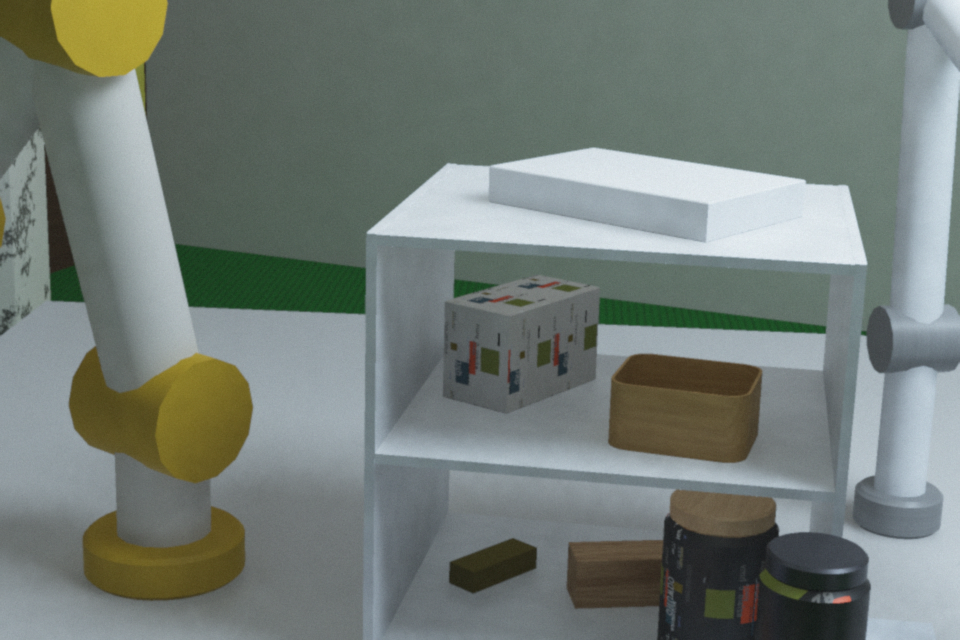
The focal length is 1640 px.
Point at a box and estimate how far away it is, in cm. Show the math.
Location: (648, 193)
Edge pixels: (489, 170), (797, 217)
Apparent size = √((797 − 489)² + (217 − 170)²) = 312 px
True size ≈ 22.7 cm
Distance from the camera = focal length × true size ÷ apparent size = 1640 × 22.7 ÷ 312 = 119.3 cm
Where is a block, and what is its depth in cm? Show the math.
Location: (614, 573)
Edge pixels: (613, 541), (615, 607)
Apparent size = √((615 − 613)² + (607 − 541)²) = 66 px
True size ≈ 5.2 cm
Distance from the camera = focal length × true size ÷ apparent size = 1640 × 5.2 ÷ 66 = 129.2 cm
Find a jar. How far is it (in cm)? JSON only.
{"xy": [713, 564], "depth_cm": 114.5}
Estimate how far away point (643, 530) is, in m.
1.430
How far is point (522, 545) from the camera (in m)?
1.344
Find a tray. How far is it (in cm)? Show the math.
Location: (685, 412)
Edge pixels: (610, 399), (758, 416)
Apparent size = √((758 − 610)² + (416 − 399)²) = 149 px
True size ≈ 10.5 cm
Distance from the camera = focal length × true size ÷ apparent size = 1640 × 10.5 ÷ 149 = 115.6 cm
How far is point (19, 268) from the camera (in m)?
2.287
